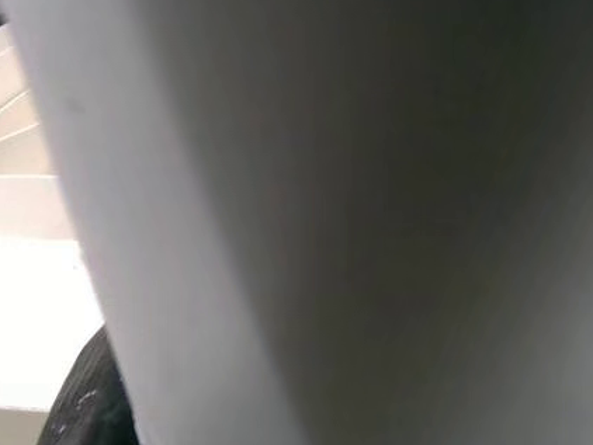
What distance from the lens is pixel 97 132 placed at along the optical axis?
0.067m

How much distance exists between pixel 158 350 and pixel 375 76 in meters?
0.041

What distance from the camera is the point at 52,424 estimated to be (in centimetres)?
6.7

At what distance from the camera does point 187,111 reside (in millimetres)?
46

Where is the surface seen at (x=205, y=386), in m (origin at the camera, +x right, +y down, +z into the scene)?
(-0.010, 0.018, 0.065)

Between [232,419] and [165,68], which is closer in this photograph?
[165,68]

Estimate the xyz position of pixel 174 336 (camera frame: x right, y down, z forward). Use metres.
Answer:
(-0.013, 0.012, 0.064)

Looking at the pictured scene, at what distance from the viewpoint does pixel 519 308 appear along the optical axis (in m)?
0.056

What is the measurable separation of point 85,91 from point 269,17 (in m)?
0.040

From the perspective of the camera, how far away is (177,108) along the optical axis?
0.046 metres

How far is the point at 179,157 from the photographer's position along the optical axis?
4.8 centimetres

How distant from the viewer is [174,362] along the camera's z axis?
66 mm

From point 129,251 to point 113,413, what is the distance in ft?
0.058

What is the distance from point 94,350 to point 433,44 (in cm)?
5.8

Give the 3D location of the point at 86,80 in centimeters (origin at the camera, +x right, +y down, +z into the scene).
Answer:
(-2.7, -1.8, 7.0)

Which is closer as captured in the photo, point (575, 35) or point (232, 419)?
point (575, 35)

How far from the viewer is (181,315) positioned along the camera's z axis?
0.062 meters

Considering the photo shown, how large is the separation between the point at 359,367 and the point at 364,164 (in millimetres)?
21

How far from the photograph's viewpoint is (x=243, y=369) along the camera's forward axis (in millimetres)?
61

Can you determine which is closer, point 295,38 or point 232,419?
point 295,38
